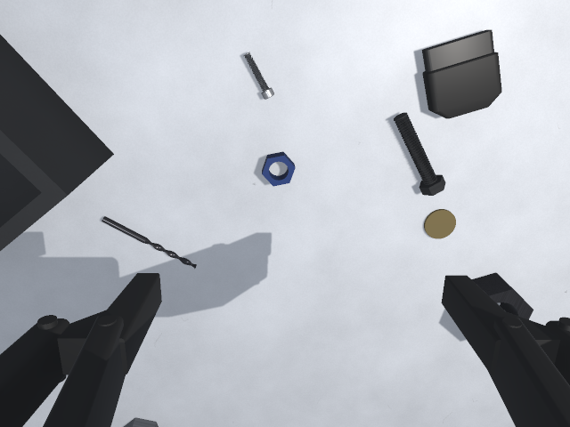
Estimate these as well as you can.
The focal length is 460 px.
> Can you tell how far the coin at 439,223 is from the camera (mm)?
273 mm
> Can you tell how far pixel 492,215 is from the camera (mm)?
275 mm
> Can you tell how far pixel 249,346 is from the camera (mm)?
301 mm
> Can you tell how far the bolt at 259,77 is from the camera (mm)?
233 mm
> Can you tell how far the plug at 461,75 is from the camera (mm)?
231 mm
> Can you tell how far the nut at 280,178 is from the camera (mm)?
253 mm
